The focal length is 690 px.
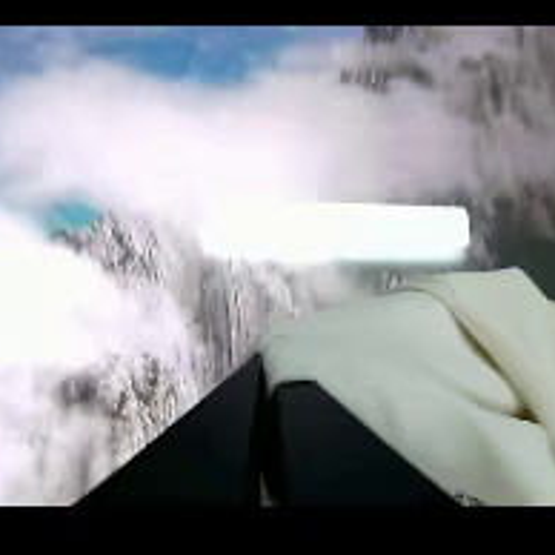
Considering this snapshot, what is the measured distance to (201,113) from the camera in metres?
0.59

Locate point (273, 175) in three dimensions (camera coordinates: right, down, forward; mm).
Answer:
(-4, -88, 595)

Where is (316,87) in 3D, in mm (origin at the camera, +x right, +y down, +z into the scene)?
(35, -173, 626)

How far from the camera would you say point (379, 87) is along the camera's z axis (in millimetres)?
639

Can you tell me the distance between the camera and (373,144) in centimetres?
62.5

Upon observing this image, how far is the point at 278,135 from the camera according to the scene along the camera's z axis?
606 mm

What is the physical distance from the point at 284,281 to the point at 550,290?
0.24 meters

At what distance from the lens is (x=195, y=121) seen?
59.1cm

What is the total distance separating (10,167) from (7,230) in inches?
2.17

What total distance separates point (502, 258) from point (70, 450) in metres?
0.40

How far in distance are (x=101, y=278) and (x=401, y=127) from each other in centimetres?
30.4

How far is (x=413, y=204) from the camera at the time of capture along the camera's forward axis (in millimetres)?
615

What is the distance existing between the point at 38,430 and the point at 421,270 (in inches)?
13.25

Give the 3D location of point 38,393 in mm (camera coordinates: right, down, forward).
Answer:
(-176, 86, 501)

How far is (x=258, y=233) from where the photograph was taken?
57.5 centimetres

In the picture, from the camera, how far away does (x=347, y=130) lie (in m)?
0.62

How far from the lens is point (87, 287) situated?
52.9 cm

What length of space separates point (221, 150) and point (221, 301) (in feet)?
0.45
